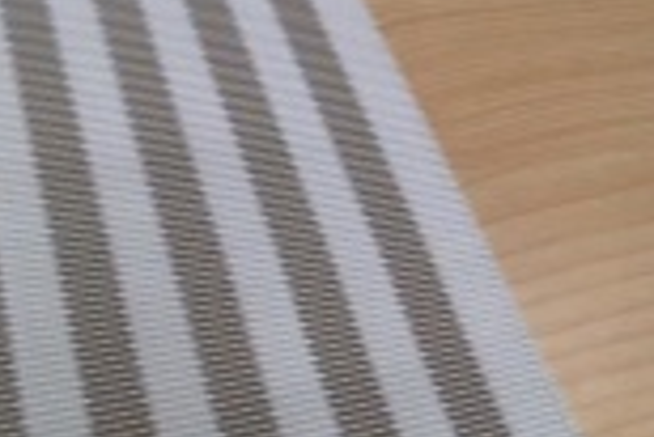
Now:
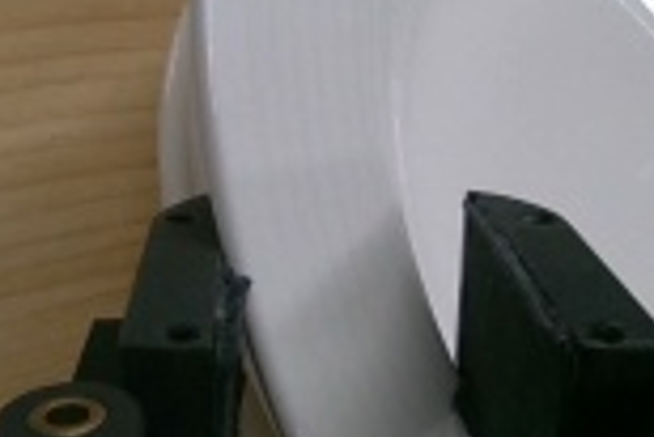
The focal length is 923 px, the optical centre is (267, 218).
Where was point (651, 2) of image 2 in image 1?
out of view
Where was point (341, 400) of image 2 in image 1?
out of view
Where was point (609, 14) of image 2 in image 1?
out of view
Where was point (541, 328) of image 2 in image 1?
on the gripper
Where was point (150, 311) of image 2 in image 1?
on the gripper
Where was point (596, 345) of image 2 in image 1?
on the gripper
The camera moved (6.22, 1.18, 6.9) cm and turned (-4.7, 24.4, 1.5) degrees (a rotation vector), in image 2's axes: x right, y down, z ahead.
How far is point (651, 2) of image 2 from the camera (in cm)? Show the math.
In image 1: out of view, so can't triangulate
Depth ≈ 19.2 cm
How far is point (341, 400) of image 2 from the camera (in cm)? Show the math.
In image 1: out of view, so can't triangulate
Depth ≈ 9.1 cm
